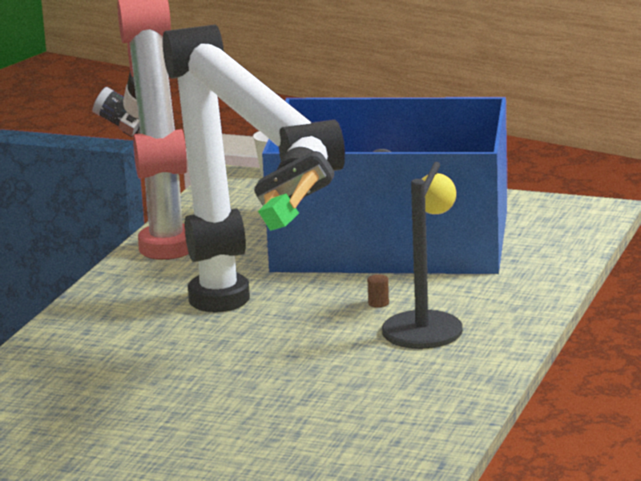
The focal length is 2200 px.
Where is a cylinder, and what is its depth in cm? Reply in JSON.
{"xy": [378, 291], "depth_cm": 366.1}
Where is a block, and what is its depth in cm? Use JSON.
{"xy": [278, 212], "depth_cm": 319.9}
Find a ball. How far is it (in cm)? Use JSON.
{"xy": [440, 195], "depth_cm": 358.7}
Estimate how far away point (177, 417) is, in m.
3.33
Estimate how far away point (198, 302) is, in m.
3.69
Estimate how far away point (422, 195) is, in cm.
347.5
